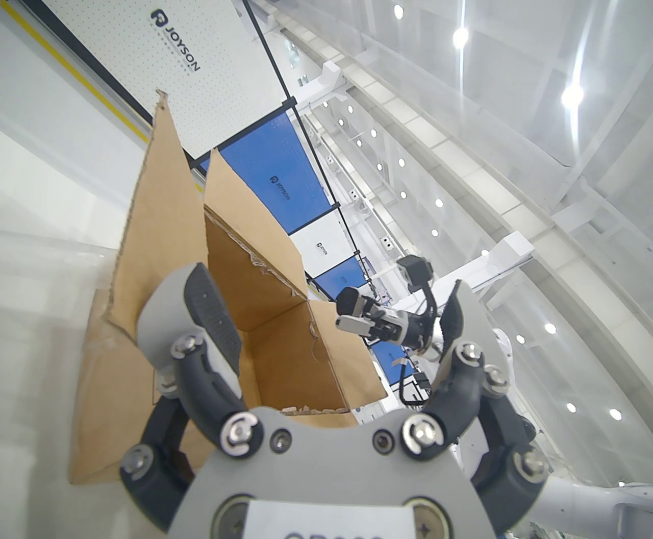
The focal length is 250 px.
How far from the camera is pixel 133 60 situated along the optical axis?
4.885 ft

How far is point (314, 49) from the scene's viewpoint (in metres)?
8.31

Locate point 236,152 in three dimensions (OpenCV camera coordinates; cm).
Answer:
(-90.0, -110.8, 225.8)

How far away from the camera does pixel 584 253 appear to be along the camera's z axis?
482.4cm

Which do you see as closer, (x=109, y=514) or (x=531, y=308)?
(x=109, y=514)

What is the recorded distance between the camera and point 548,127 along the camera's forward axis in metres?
4.35

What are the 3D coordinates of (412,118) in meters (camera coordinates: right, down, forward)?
(2.373, -4.470, 7.071)

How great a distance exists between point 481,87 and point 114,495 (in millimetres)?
7376

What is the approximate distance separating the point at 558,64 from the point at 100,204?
618.9 cm

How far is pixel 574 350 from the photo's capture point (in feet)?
17.60

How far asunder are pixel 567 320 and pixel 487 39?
20.424 ft

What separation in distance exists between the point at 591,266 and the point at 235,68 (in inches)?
276.42

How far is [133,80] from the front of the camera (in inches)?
61.94

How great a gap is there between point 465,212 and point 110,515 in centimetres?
753.6

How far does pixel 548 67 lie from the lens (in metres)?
3.72

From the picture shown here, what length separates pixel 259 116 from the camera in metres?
2.08

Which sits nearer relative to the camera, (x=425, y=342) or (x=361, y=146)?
(x=425, y=342)

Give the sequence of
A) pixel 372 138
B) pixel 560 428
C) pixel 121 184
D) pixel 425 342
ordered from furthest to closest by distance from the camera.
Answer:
pixel 372 138 → pixel 560 428 → pixel 121 184 → pixel 425 342

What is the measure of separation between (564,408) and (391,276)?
19.450 ft

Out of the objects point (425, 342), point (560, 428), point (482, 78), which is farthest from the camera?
point (560, 428)

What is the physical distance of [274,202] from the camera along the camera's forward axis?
9.484 ft

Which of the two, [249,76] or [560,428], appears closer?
[249,76]

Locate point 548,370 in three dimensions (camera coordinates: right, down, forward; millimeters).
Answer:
(5962, 2805, 6376)
